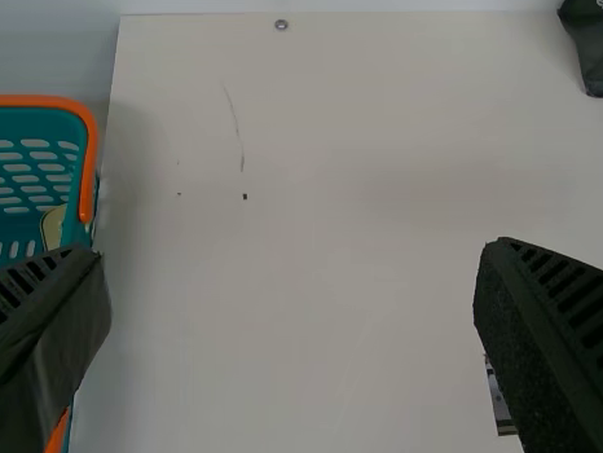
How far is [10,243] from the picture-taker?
1.875ft

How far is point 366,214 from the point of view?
0.446m

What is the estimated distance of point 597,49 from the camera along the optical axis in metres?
0.491

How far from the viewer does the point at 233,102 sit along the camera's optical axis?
494mm

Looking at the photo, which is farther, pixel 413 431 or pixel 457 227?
pixel 457 227

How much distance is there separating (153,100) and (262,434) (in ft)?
1.052

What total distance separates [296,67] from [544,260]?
1.478 feet

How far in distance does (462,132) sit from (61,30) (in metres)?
0.439

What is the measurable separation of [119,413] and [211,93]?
0.296 metres

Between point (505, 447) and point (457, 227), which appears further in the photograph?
point (457, 227)

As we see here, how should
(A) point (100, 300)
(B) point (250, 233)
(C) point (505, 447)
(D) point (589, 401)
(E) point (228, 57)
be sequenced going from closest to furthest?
(D) point (589, 401), (A) point (100, 300), (C) point (505, 447), (B) point (250, 233), (E) point (228, 57)

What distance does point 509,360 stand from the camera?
9.5cm

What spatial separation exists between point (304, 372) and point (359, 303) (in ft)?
0.228

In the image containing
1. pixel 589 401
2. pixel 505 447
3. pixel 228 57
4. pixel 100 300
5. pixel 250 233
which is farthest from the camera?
pixel 228 57

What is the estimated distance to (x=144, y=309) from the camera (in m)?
0.408

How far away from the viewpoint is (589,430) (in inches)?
2.60

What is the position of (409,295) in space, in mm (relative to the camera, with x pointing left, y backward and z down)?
(-90, -416, 57)

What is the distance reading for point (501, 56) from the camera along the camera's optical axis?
528mm

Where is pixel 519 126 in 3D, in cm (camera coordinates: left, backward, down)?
(-21.8, -49.0, -10.0)

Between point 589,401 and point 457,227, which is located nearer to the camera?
point 589,401

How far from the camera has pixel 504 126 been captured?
490 millimetres

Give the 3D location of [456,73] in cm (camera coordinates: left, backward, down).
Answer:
(-16.2, -51.7, -16.1)

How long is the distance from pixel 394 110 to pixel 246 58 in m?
0.161
